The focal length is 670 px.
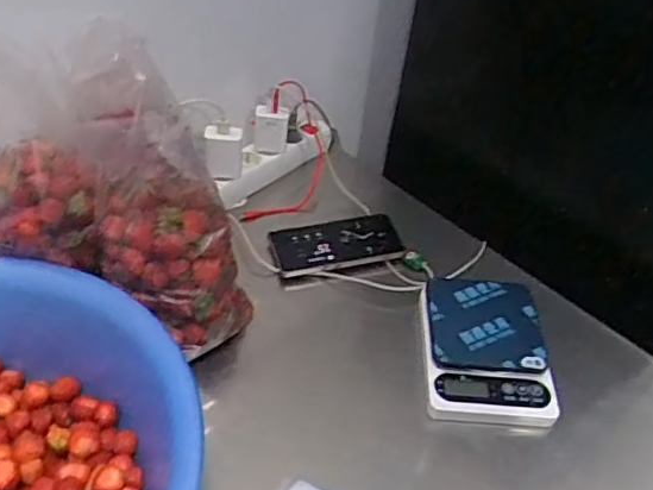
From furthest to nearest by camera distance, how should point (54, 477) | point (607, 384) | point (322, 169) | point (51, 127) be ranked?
point (322, 169) > point (607, 384) > point (51, 127) > point (54, 477)

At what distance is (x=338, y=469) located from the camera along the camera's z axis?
25.83 inches

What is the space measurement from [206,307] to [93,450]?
163 millimetres

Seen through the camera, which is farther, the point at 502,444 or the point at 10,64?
the point at 502,444

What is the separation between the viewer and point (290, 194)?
0.91 metres

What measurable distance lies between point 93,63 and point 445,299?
1.474ft

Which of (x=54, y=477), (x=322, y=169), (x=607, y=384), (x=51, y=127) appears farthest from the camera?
(x=322, y=169)

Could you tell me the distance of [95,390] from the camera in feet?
2.15

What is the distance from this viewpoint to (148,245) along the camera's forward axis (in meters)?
0.62

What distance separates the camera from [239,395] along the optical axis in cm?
70.1

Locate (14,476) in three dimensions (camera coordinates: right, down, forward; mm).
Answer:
(-255, 189, 551)

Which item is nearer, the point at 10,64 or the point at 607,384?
the point at 10,64

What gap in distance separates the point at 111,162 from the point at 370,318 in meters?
0.36

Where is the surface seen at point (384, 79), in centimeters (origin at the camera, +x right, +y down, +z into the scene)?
(7.9, -22.6, 90.7)

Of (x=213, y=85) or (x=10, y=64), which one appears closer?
(x=10, y=64)

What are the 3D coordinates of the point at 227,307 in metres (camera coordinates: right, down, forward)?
(-0.101, 0.064, 0.684)

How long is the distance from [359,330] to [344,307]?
35 mm

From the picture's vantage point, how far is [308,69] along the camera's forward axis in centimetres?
86.6

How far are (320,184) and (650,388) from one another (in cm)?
47.1

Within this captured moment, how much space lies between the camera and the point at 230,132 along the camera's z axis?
0.85 m

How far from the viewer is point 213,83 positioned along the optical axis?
949mm

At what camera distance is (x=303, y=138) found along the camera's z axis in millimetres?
960

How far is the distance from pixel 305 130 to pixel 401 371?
0.43 m
